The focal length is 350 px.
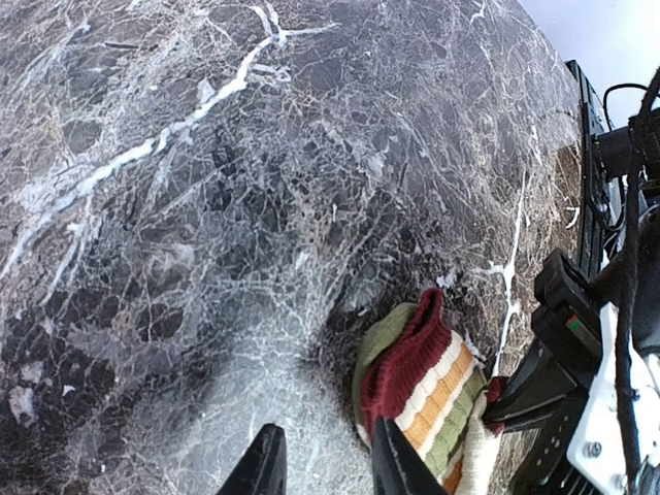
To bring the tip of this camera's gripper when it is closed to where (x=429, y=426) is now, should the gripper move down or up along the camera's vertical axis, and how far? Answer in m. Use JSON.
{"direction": "down", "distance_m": 0.043}

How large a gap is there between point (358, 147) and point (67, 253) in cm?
14.8

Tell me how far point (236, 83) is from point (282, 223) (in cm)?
7.2

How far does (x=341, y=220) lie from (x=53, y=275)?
131mm

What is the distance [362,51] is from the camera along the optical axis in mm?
196

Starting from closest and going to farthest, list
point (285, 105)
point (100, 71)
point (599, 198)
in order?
1. point (100, 71)
2. point (285, 105)
3. point (599, 198)

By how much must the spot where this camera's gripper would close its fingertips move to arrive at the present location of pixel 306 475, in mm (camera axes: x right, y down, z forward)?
(-9, 56, 54)

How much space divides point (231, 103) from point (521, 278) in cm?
23.2

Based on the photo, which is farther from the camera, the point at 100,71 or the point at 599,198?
the point at 599,198

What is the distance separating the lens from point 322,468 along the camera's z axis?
5.85 inches

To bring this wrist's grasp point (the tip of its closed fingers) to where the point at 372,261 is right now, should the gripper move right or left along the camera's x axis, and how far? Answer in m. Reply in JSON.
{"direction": "right", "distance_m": 0.024}

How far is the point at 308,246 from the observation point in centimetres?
16.1

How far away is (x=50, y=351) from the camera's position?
104 mm

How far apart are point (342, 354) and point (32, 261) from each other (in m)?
0.141

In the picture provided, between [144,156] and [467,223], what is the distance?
0.623ft

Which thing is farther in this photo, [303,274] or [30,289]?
[303,274]

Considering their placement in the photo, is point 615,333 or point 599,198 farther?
point 599,198

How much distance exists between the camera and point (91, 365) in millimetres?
111

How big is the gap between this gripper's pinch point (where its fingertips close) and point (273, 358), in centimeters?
6.1

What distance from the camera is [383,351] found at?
16.5 cm

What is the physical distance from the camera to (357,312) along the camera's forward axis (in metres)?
0.169

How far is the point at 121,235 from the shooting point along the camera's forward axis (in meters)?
0.124

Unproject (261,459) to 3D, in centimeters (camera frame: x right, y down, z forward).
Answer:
(-1.3, 4.6, 6.7)

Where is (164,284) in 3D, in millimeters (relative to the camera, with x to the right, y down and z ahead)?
(-62, 14, 130)

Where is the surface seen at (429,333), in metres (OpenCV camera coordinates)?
(0.056, 0.044, 0.176)

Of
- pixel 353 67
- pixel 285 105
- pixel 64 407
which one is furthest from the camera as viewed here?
pixel 353 67

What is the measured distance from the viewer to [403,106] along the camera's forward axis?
20.4 cm
